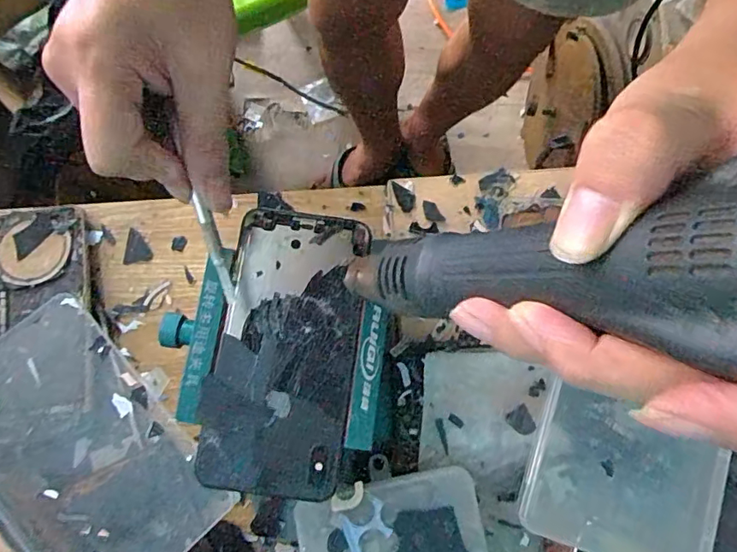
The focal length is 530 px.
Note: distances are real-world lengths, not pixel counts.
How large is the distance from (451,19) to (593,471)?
116.1 cm

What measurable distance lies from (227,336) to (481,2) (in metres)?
0.603

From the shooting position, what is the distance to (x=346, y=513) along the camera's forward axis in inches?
11.31

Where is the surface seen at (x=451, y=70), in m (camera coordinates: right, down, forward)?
(0.127, -0.317, 0.810)

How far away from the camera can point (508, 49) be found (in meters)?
0.722

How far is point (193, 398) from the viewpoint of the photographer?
0.283 m

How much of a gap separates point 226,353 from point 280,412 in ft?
0.144

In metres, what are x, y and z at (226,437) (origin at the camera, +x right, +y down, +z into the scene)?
(-0.075, 0.086, 0.279)

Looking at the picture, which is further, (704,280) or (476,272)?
(476,272)

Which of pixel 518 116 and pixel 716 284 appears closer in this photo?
pixel 716 284

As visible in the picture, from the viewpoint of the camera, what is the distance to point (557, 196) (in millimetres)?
375

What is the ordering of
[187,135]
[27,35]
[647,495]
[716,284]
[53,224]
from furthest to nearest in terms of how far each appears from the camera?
1. [27,35]
2. [53,224]
3. [647,495]
4. [187,135]
5. [716,284]

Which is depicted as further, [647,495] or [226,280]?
[647,495]

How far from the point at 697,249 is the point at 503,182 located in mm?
264

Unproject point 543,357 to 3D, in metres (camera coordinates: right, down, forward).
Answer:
(0.053, 0.025, 0.160)

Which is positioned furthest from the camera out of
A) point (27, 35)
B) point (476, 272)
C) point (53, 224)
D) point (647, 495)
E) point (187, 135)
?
point (27, 35)

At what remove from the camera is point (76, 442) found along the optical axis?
13.21 inches

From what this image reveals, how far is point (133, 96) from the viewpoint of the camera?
23.5 centimetres

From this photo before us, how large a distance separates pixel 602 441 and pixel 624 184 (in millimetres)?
227

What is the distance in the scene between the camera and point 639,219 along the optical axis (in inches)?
5.24

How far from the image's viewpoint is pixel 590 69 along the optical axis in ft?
3.048

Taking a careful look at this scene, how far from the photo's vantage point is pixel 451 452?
313mm

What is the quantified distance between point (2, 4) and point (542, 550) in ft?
3.959
